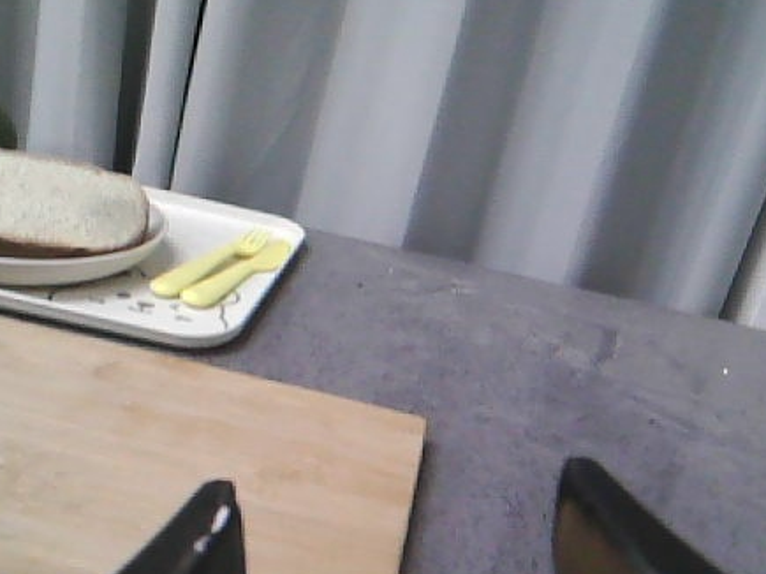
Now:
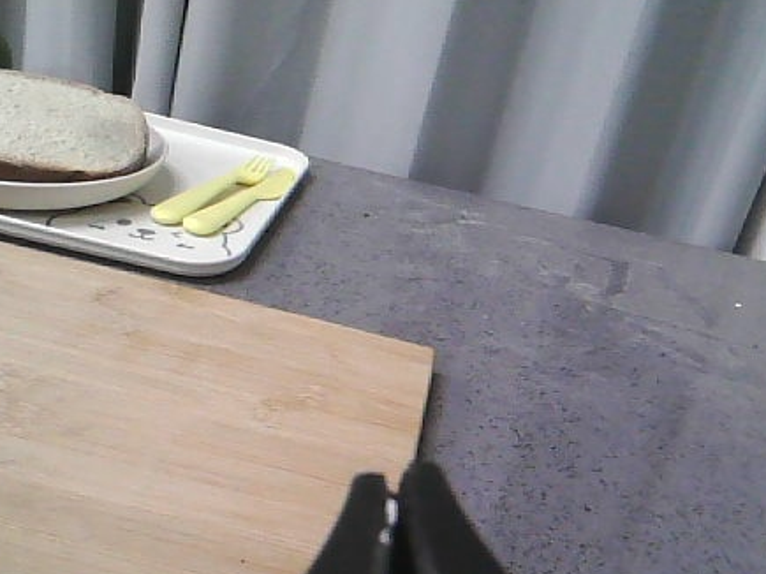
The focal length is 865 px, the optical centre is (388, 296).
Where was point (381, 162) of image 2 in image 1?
[375, 232]
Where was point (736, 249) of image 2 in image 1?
[724, 314]
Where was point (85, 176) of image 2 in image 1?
[87, 253]
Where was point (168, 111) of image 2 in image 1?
[168, 186]
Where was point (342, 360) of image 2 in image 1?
[335, 430]
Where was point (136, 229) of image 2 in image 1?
[135, 303]
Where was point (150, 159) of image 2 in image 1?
[150, 234]
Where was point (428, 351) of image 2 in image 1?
[421, 421]
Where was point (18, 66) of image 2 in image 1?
[23, 143]
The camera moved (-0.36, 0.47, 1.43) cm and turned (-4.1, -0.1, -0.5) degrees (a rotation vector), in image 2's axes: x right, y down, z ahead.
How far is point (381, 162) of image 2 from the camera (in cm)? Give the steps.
In image 1: (375, 232)
Lens distortion: small
With the camera's turn undone = (375, 232) rotated by (4.1, 0.1, 0.5) degrees = (377, 169)
Disparity in y = 169 − 162 = 7 px, too small to triangulate
Depth ≈ 80.1 cm
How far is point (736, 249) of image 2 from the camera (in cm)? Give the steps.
In image 1: (724, 314)
Lens distortion: small
With the camera's turn undone = (724, 314) rotated by (4.1, 0.1, 0.5) degrees = (726, 255)
Disparity in x = 726 − 736 = -10 px
Pixels from centre = 726 − 388 = 338 px
Depth = (focal length × move right − pixels from centre × move ahead) ÷ disparity = (865 × (-0.36) − 338 × 1.43) ÷ (-10) = (-311.4 − 483.34) ÷ (-10) = -794.74 ÷ (-10) = 79.5 cm
